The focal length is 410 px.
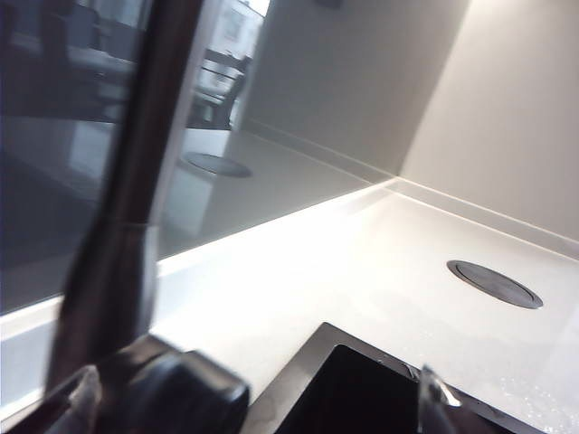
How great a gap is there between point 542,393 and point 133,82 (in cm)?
47.9

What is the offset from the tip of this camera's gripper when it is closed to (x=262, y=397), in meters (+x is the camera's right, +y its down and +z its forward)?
(-0.016, 0.092, 0.202)

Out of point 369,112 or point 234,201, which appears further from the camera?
point 369,112

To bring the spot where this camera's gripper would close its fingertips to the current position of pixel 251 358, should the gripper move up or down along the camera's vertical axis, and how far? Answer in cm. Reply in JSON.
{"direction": "down", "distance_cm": 7.9}

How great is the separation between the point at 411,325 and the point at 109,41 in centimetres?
41.8

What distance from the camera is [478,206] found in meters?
1.23

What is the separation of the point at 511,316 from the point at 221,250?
1.525 ft

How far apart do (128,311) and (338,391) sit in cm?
27.7

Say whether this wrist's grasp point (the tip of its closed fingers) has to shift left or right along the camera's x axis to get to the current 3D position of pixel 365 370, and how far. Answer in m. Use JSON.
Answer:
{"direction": "right", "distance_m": 0.073}

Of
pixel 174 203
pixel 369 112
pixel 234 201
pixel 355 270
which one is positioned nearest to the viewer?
pixel 174 203

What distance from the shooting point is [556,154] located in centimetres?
113.2

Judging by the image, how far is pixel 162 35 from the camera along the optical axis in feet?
0.48

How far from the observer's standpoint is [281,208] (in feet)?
1.84

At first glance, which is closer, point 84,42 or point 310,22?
point 84,42

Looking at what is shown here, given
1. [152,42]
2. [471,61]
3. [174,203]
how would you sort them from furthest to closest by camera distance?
[471,61]
[174,203]
[152,42]

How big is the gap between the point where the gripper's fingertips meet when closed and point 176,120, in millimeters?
107

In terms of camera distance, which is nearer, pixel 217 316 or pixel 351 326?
pixel 217 316

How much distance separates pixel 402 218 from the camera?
102.7 cm

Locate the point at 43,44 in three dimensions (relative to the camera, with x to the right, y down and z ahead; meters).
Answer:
(-0.121, -0.083, 0.197)

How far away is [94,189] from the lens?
0.26m

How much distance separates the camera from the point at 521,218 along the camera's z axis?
1189mm

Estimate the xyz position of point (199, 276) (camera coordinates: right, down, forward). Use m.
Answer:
(-0.090, 0.053, 0.376)

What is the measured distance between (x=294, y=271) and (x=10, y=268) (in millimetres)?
345

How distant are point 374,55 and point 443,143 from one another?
653 millimetres

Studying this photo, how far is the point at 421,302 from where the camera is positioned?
0.56m

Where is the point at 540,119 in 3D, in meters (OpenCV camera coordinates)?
(0.670, -0.271, 1.138)

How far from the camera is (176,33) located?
147 millimetres
